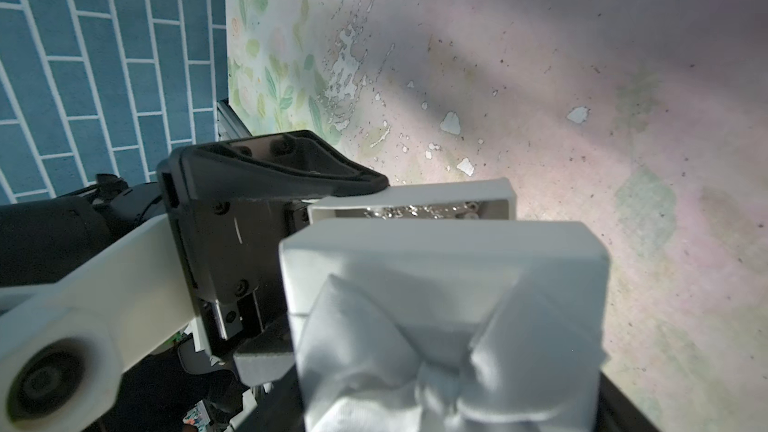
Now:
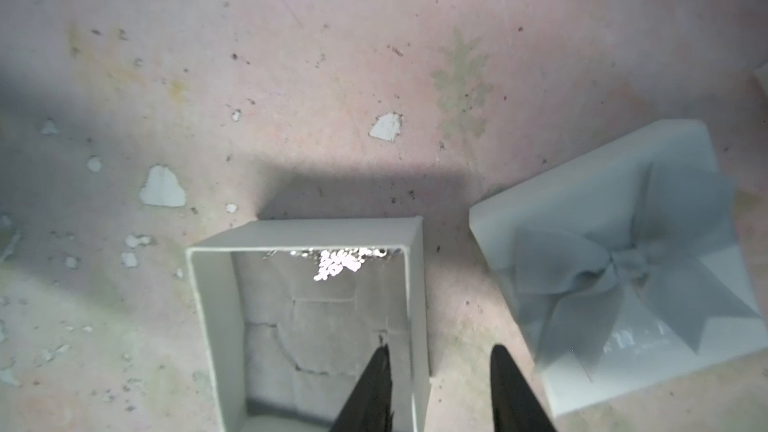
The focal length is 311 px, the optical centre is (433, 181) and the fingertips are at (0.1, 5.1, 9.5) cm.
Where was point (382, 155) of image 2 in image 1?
[571, 131]
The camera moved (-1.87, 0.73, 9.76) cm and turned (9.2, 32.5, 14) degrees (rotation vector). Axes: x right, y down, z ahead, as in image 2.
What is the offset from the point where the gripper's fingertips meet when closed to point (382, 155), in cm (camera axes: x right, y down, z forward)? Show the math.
In image 1: (571, 131)
Lens distortion: small, but non-square pixels can throw off triangulation
Estimated depth ≈ 12.1 cm
Right of the camera = (x - centre x) · depth / focal length = (382 - 433) · 12.1 / 311 = -2.0 cm
Down from the camera = (y - centre y) · depth / focal length = (155 - 181) · 12.1 / 311 = -1.0 cm
Offset = (right, down, depth) - fingertips = (-2.0, -1.0, 12.1) - (0.1, 5.1, 9.5) = (-2.1, -6.1, 2.6) cm
Would the fingertips close on that exact spot? no
